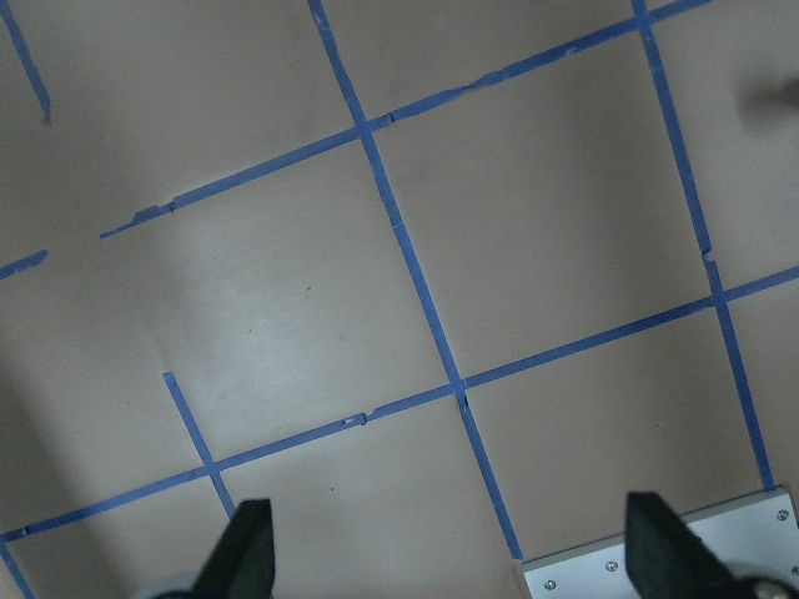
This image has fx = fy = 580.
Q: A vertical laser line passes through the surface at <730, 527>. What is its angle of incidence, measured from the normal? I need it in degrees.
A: 1°
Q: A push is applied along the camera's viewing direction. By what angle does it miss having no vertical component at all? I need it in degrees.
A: 78°
